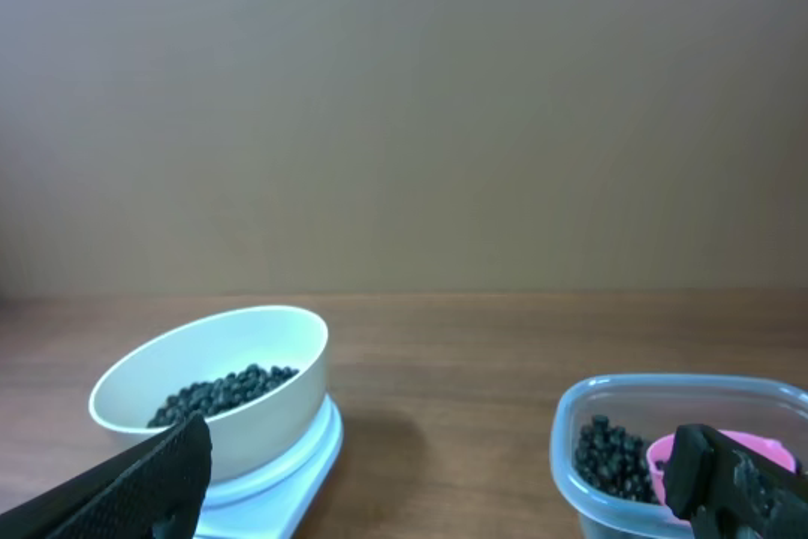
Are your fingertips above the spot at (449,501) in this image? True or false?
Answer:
True.
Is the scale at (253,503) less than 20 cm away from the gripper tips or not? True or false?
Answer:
False.
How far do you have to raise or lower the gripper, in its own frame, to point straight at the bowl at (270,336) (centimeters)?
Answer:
The gripper should go 17 cm down.
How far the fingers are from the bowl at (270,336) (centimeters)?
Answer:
Around 38 cm to the bowl at (270,336).
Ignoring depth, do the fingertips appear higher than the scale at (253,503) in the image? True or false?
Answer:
True.
